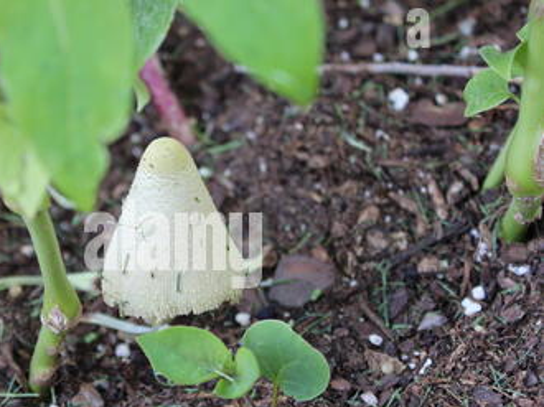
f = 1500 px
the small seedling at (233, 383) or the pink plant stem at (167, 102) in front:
The small seedling
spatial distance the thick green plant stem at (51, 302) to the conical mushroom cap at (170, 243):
30 millimetres
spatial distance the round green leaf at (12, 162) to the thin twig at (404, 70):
177 millimetres
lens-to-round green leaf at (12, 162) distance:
267 millimetres
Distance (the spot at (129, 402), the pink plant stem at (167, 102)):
104 millimetres
